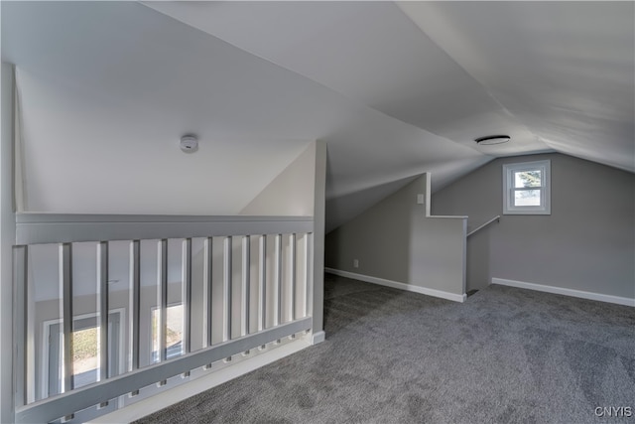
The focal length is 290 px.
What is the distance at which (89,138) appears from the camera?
5.48ft

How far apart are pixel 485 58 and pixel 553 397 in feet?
6.49

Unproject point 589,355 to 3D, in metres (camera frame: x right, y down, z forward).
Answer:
(2.11, 1.11, 2.25)

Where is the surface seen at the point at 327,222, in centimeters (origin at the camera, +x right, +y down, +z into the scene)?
(17, 17, 462)

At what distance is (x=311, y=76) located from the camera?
178 centimetres

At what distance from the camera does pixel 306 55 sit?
157cm

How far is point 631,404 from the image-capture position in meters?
1.67

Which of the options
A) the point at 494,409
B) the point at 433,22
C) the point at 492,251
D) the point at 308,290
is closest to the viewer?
the point at 433,22

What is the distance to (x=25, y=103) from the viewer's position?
1.38 metres

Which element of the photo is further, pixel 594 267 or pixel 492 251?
pixel 492 251

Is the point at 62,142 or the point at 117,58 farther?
the point at 62,142

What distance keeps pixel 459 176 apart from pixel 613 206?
1887 mm

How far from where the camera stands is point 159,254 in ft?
5.41

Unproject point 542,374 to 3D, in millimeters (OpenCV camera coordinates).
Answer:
(1520, 1101, 1968)

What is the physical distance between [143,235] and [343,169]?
2.04 meters

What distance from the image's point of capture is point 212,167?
231 centimetres

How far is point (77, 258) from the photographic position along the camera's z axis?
2596 millimetres

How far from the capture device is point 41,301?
2.75 metres

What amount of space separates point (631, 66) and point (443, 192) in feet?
14.4

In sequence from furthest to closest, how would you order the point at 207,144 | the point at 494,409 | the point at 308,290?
the point at 308,290, the point at 207,144, the point at 494,409

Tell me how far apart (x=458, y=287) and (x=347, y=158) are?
7.16 feet

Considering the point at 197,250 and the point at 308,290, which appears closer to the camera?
the point at 308,290

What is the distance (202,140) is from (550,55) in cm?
193
